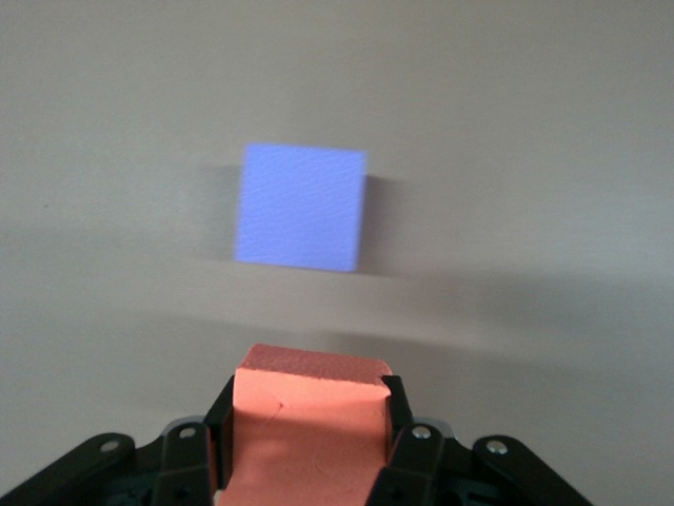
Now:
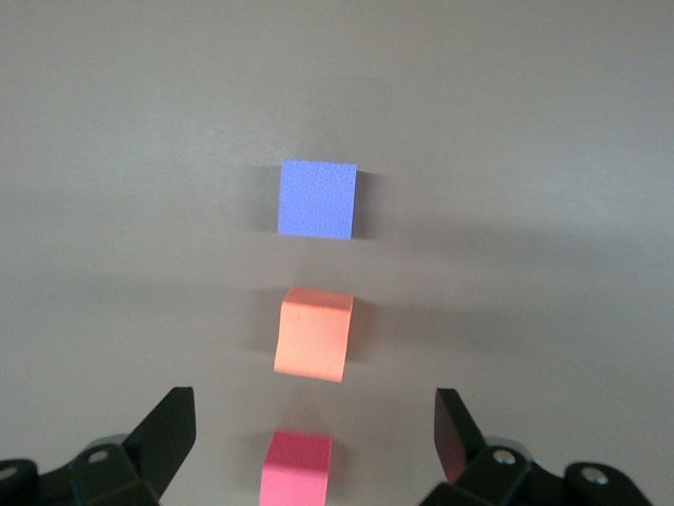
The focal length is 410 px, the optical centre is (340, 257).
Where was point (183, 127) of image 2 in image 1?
[120, 109]
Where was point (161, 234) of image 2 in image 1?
[79, 260]
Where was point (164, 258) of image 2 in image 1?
[81, 296]
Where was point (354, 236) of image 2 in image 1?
[359, 271]
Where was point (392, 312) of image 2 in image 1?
[413, 385]
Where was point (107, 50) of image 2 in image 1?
out of view
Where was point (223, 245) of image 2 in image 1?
[167, 278]
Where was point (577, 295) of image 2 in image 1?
out of view
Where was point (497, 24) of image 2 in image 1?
out of view
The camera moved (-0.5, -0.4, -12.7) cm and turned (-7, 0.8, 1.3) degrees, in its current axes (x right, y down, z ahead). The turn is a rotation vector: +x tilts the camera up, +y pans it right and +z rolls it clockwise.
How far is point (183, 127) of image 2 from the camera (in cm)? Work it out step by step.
In image 1: (120, 109)
Lens distortion: small
Without the rotation = (120, 109) rotated by (7, -0.8, -1.3) degrees = (96, 54)
Parallax in x = 96 - 183 = -87 px
Pixels from centre = 96 - 340 = -244 px
Depth = (focal length · move right - pixels from centre · move ahead) / parallax = (410 · (-0.5) - (-244) · (-12.7)) / (-87) = (-205 - 3098.8) / (-87) = -3303.8 / (-87) = 38.0 cm
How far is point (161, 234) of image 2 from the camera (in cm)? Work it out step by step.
In image 1: (79, 260)
Lens distortion: small
Without the rotation = (79, 260) rotated by (7, -0.8, -1.3) degrees = (69, 216)
Parallax in x = 69 - 161 = -92 px
Pixels from centre = 69 - 340 = -271 px
Depth = (focal length · move right - pixels from centre · move ahead) / parallax = (410 · (-0.5) - (-271) · (-12.7)) / (-92) = (-205 - 3441.7) / (-92) = -3646.7 / (-92) = 39.6 cm
